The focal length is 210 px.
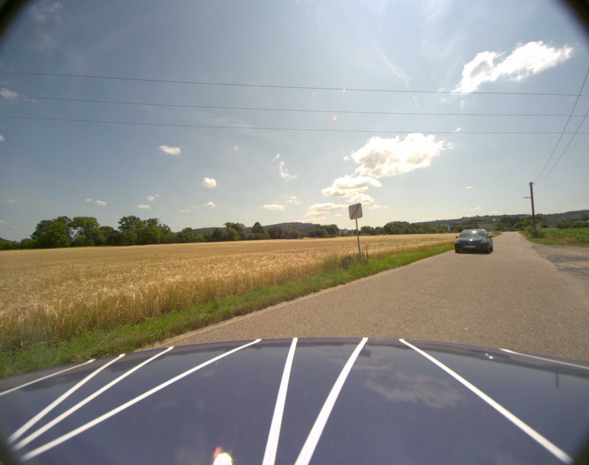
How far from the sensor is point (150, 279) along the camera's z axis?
19.8 feet

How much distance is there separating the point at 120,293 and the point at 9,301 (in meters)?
2.27

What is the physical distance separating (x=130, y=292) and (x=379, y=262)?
995cm

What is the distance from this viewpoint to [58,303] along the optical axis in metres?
4.05

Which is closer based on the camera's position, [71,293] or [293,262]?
[71,293]

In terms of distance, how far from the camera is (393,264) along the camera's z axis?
9.28 meters

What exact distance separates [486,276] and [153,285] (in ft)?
35.3

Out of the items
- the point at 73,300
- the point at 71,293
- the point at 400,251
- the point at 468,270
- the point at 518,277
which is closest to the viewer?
the point at 73,300

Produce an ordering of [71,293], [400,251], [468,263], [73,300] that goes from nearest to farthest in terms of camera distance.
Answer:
[73,300], [71,293], [468,263], [400,251]

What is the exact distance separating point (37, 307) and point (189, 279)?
9.56 feet

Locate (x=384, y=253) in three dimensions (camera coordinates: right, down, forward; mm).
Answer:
(5389, 1121, 12563)

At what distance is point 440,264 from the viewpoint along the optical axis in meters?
10.2

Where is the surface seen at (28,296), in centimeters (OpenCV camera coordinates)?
(-620, 143, 480)

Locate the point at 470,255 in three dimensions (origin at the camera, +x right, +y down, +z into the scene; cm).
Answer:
(1110, 134, 1311)

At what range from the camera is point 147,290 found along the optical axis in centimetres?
464

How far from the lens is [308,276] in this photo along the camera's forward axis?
7.66 m

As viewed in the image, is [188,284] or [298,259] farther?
[298,259]

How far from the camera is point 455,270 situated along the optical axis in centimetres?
868

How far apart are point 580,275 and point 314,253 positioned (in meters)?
10.6

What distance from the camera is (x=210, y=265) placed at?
845cm

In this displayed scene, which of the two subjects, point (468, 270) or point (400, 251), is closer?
point (468, 270)

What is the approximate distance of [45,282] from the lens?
239 inches

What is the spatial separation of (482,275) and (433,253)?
21.0ft
